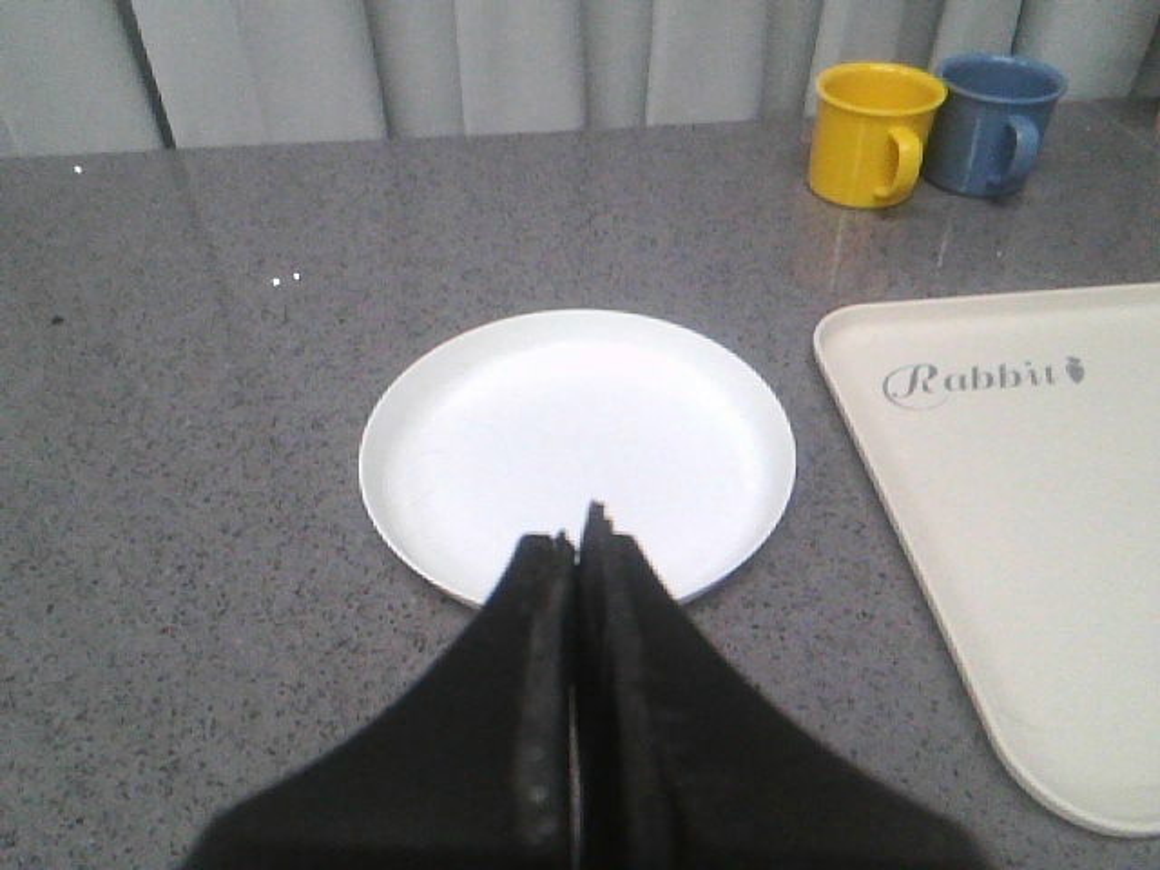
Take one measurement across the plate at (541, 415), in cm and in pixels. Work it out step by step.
True size ≈ 18.4 cm
Edge pixels: (359, 460), (794, 452)
Apparent size = √((794 − 359)² + (460 − 452)²) = 435 px
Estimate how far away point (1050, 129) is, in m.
0.641
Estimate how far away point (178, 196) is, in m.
0.596
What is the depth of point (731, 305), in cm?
49.1
